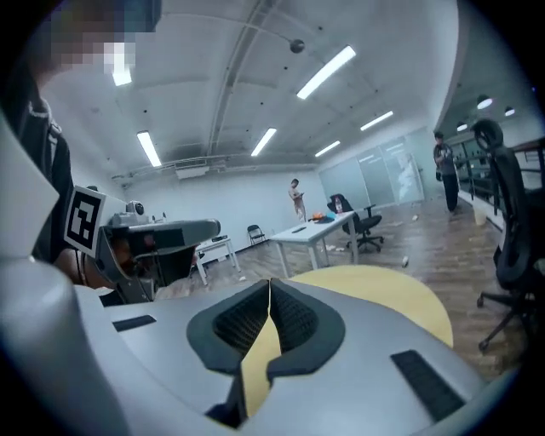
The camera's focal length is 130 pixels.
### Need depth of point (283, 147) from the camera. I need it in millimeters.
5293 millimeters

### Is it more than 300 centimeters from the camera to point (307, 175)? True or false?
true

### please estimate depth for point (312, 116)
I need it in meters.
3.599 meters

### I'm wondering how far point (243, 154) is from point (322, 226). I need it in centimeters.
355.2 centimeters

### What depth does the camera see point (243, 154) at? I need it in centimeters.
381.5 centimeters

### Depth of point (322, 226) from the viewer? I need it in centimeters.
123.7 centimeters

